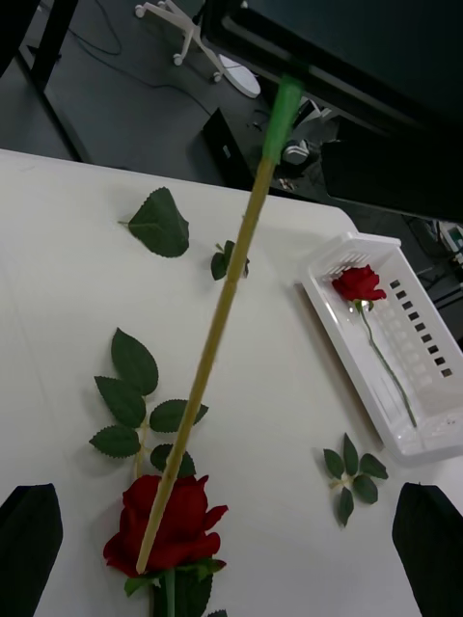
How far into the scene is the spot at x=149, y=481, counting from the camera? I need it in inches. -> 11.5 in
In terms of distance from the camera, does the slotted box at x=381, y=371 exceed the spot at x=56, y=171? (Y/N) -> Y
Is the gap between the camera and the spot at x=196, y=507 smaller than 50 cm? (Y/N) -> Y
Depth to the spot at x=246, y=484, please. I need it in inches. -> 15.7 in
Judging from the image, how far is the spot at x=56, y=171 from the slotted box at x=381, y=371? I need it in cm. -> 61.4 cm
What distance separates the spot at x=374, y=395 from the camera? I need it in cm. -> 57.5 cm
